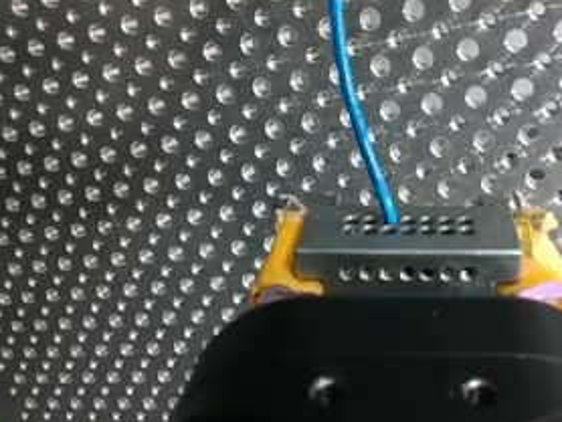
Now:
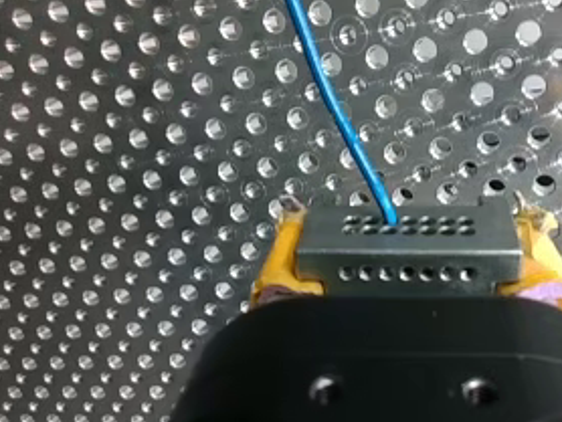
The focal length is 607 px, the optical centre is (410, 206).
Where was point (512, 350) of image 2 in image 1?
on the gripper
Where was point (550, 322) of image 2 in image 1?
on the gripper
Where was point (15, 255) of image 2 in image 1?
[152, 337]
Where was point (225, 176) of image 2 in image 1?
hidden
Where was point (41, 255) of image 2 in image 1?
[177, 338]
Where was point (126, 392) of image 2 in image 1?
out of view
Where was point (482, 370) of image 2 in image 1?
on the gripper
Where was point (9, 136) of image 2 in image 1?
[151, 238]
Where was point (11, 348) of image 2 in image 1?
[143, 414]
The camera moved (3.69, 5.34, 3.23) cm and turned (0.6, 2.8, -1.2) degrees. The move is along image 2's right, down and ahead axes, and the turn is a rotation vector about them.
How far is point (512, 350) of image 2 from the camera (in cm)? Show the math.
Same point in image 1: it moves with the camera, so can't triangulate
Depth by eye ~ 7.9 cm
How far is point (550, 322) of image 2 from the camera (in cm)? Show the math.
Same point in image 1: it moves with the camera, so can't triangulate
Depth by eye ~ 8.4 cm
